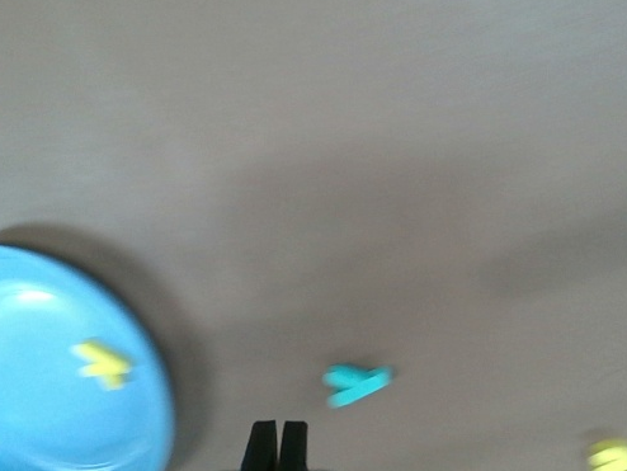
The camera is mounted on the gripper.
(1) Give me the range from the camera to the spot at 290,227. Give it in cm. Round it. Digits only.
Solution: 26
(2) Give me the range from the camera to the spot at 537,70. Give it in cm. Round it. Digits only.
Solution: 22
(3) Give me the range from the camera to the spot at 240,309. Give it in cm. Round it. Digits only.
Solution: 28
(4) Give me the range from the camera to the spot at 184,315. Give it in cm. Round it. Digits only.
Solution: 29
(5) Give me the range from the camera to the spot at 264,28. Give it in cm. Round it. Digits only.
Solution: 23
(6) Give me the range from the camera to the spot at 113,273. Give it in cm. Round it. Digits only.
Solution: 29
